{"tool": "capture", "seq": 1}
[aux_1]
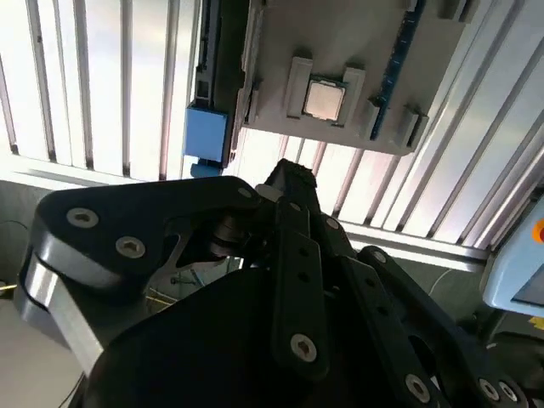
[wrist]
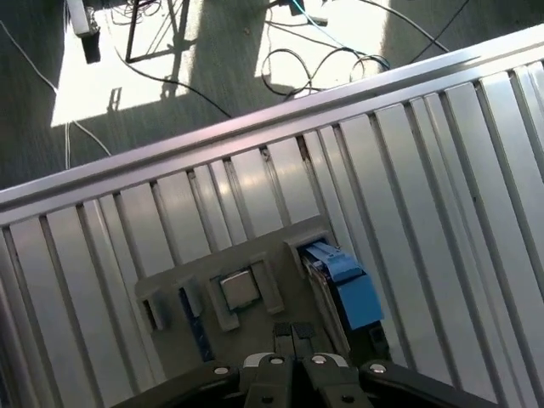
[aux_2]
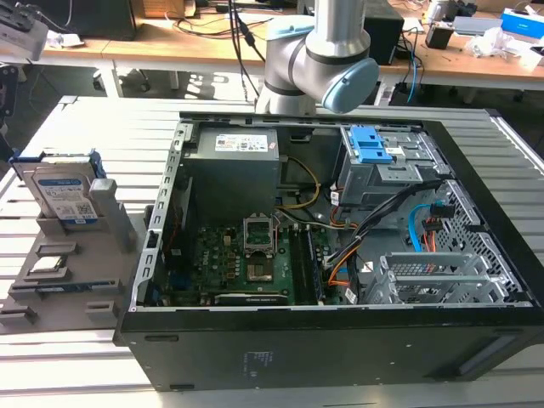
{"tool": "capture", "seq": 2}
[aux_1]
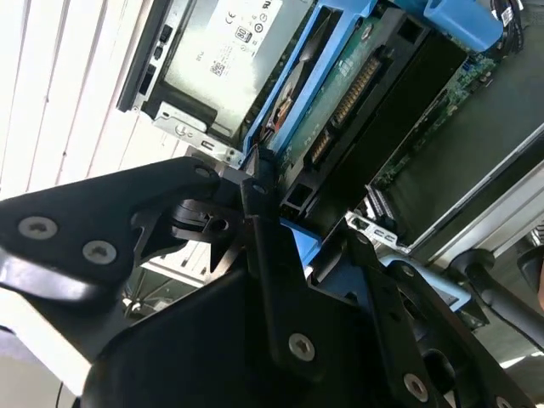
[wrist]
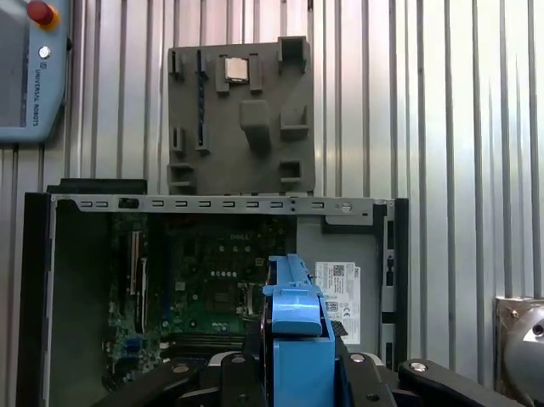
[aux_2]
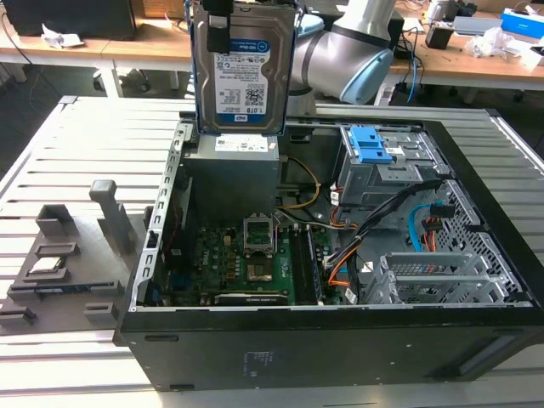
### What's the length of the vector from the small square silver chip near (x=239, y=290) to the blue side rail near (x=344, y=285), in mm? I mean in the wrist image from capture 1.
162 mm

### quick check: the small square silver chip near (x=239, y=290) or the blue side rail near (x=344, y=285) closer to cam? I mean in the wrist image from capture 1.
The blue side rail

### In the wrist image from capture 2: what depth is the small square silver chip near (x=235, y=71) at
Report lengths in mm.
476 mm

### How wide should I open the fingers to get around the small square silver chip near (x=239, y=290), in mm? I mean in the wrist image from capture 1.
32 mm

